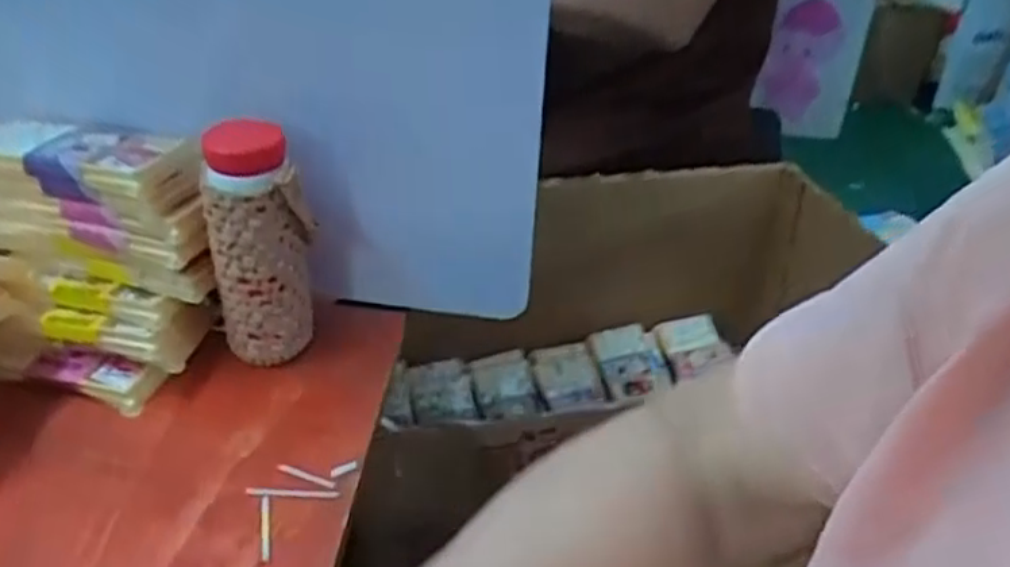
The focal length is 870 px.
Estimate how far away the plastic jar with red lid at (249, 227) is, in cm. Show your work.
Edge pixels: (241, 118), (285, 363)
True size ≈ 15.9 cm
Size in the image = √((285 - 241)² + (363 - 118)²) = 249 px
Depth = focal length · true size / size in the image = 870 · 15.9 / 249 = 55.6 cm
